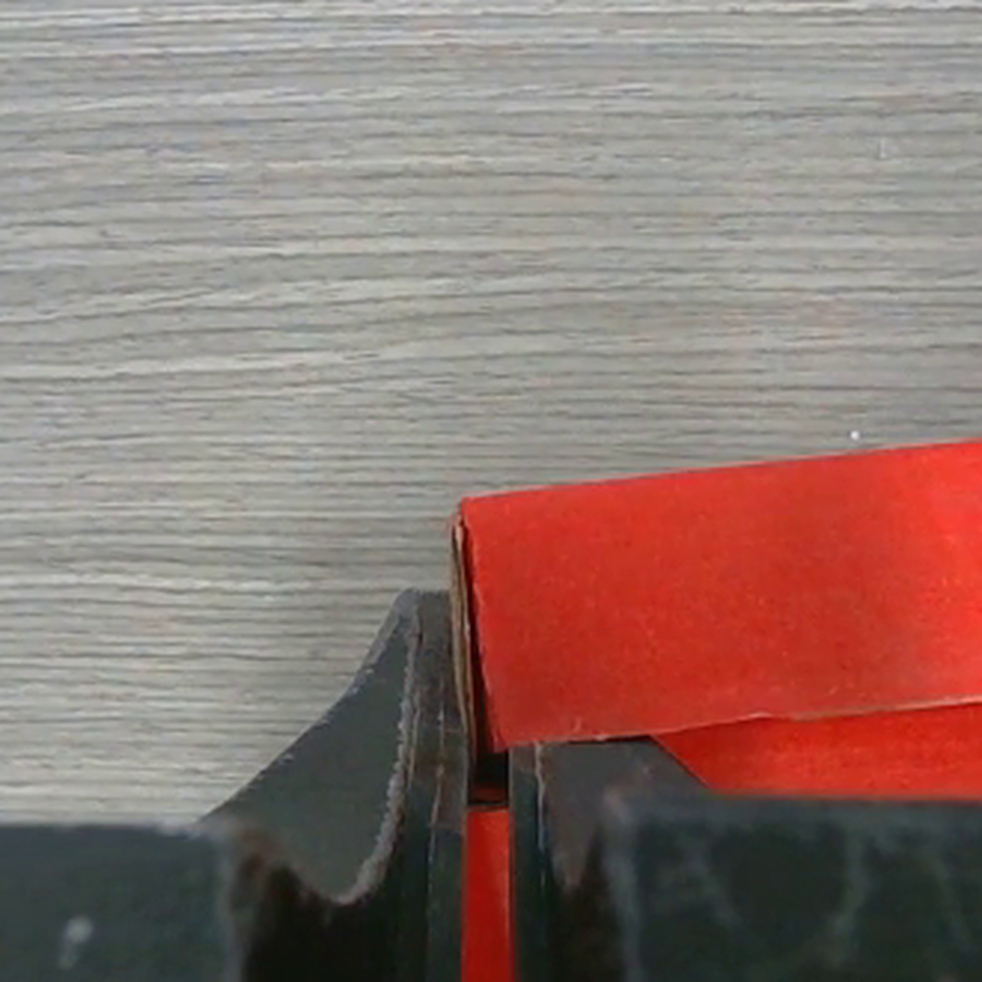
The red card at (956, 575) is positioned to the gripper's right.
